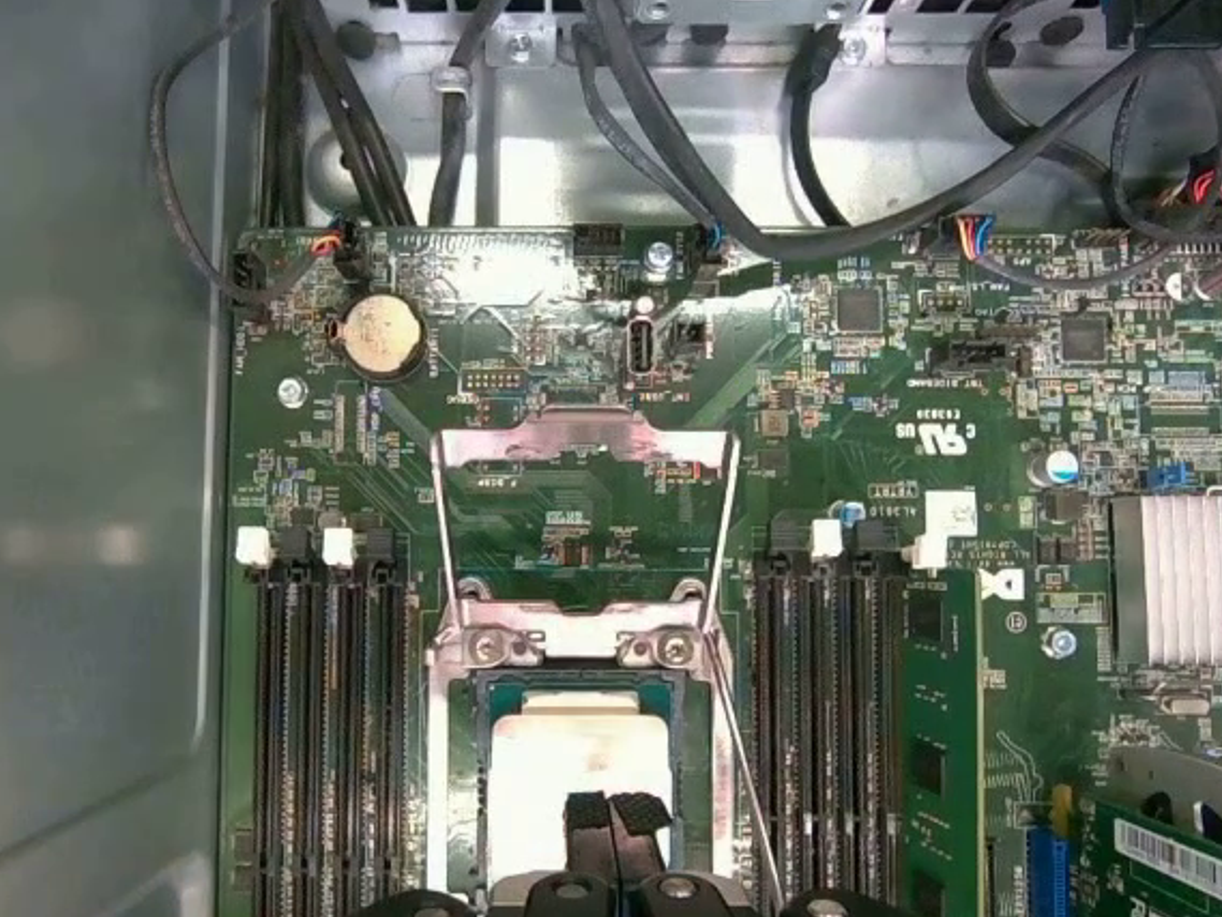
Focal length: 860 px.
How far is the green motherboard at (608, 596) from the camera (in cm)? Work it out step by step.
Physical span: about 22.7 cm
Edge pixels: (229, 596), (1125, 598)
Span in pixels = sqrt((1125 - 229)^2 + (598 - 596)^2) = 896 px
Distance from the camera = focal length * physical span / span in pixels = 860 * 22.7 / 896 = 21.8 cm
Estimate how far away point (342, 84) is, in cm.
23.1
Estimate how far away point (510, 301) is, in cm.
22.1
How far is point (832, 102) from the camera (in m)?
0.238
